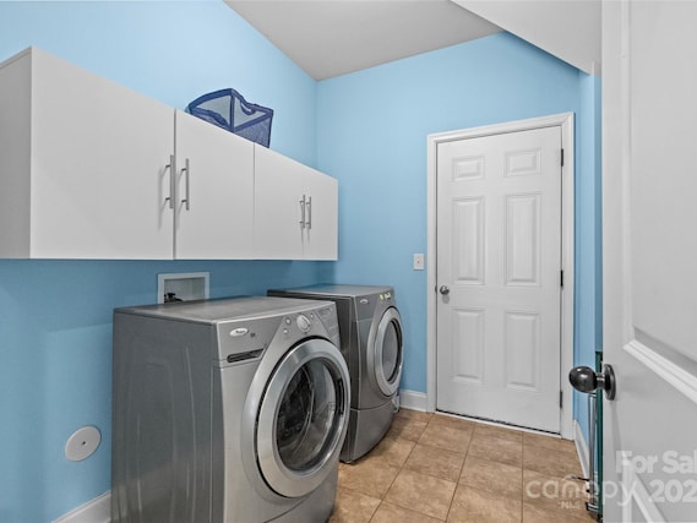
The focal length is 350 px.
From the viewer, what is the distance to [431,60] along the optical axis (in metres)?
2.61

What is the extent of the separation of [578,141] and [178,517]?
2786 millimetres

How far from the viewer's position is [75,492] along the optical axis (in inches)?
54.7

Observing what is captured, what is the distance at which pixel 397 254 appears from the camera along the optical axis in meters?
2.71

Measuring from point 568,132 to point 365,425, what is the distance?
222cm

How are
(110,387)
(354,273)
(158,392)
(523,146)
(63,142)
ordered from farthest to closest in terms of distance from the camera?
1. (354,273)
2. (523,146)
3. (110,387)
4. (158,392)
5. (63,142)

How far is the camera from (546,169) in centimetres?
227

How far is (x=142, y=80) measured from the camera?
5.39 feet

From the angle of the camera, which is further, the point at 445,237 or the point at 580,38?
the point at 445,237

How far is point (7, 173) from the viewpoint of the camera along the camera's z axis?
3.47ft

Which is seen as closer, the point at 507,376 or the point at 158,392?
the point at 158,392

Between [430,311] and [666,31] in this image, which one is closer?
[666,31]

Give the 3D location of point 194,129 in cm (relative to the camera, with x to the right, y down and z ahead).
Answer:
(-66, -57, 149)

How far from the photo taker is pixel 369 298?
2.09 meters

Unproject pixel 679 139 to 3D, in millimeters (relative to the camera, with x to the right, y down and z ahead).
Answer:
(402, -149, 418)

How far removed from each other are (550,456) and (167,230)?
238 centimetres

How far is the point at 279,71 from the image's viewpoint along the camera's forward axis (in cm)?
259

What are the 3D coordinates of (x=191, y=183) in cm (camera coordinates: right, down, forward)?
(-67, -33, 148)

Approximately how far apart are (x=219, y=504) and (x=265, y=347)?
500mm

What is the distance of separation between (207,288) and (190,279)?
122 millimetres

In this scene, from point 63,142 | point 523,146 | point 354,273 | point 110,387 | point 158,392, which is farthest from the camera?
point 354,273

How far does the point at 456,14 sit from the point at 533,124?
87 centimetres

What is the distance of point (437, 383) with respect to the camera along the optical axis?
2.62m
